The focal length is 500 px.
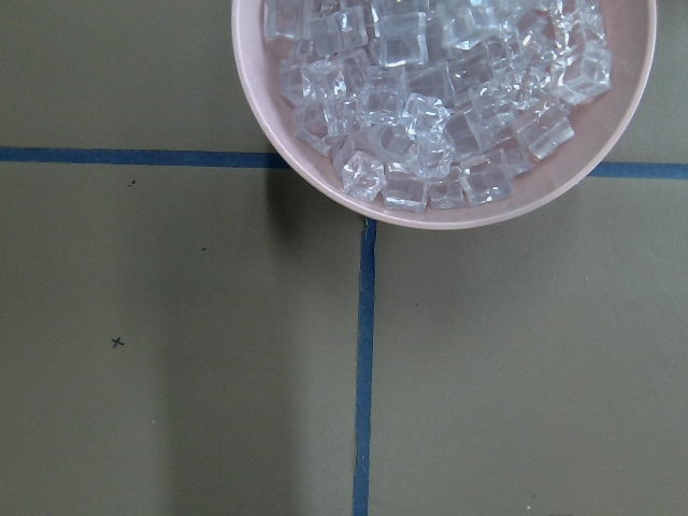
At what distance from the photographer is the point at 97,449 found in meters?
0.339

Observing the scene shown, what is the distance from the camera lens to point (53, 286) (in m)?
0.339

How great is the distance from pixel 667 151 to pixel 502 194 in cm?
14.5

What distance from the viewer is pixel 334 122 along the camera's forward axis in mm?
279

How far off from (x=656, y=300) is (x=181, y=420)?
33.0 cm

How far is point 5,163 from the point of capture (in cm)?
33.9

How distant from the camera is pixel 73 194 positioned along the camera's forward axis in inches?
13.31

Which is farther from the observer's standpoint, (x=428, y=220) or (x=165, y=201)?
(x=165, y=201)

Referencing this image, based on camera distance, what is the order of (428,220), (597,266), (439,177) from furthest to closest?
(597,266)
(439,177)
(428,220)

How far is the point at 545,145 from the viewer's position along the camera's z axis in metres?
0.275

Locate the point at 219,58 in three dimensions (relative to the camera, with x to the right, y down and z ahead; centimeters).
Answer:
(-8.5, -13.3, 33.5)

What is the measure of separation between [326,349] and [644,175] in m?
0.243

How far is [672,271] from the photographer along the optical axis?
332 mm

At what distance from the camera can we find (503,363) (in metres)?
0.334

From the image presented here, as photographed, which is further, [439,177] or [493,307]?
[493,307]

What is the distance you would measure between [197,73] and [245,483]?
0.279 metres

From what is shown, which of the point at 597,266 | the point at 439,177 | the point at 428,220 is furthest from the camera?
the point at 597,266

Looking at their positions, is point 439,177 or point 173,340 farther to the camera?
point 173,340

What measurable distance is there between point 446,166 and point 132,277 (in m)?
0.220

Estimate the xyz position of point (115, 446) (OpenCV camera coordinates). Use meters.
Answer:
(-0.157, 0.130, 0.339)

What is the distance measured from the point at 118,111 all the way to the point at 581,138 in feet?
0.952

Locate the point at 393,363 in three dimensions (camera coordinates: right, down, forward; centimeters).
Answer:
(3.3, 7.2, 33.5)

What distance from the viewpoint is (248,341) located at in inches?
13.25
